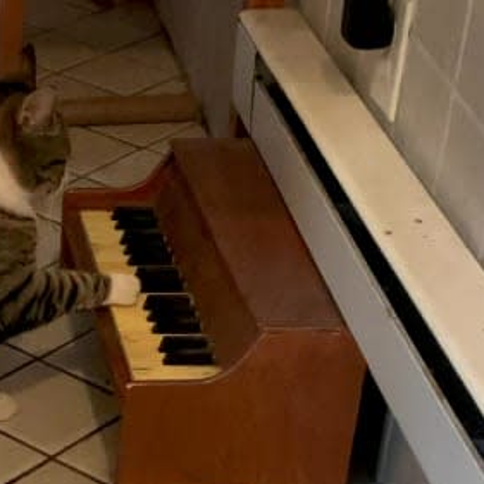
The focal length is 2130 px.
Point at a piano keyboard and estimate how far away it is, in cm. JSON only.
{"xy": [159, 304], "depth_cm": 218.3}
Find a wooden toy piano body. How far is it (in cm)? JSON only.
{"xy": [248, 333], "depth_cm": 204.2}
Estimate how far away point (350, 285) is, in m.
1.996
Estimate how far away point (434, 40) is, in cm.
196.2
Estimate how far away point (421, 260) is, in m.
1.861
